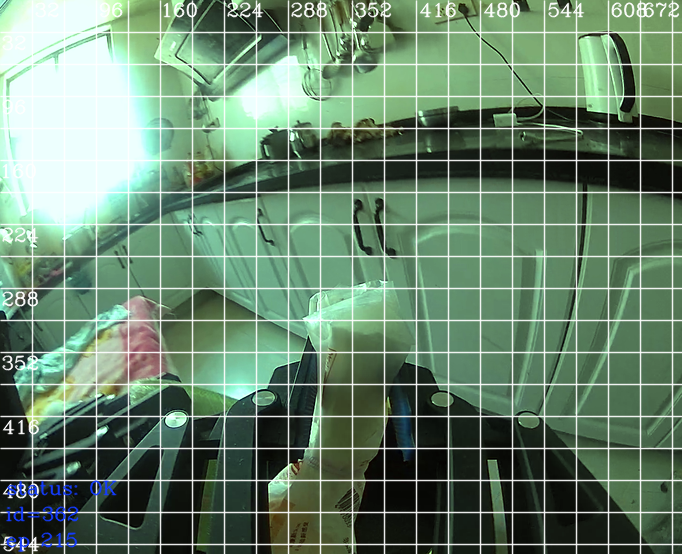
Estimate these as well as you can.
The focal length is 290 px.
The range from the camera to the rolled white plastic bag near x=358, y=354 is 0.09 m.
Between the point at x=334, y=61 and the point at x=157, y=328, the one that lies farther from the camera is the point at x=334, y=61.
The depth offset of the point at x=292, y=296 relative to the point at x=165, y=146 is -0.90 m.
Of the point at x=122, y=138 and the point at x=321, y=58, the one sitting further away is the point at x=122, y=138.
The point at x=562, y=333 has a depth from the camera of 0.40 m.
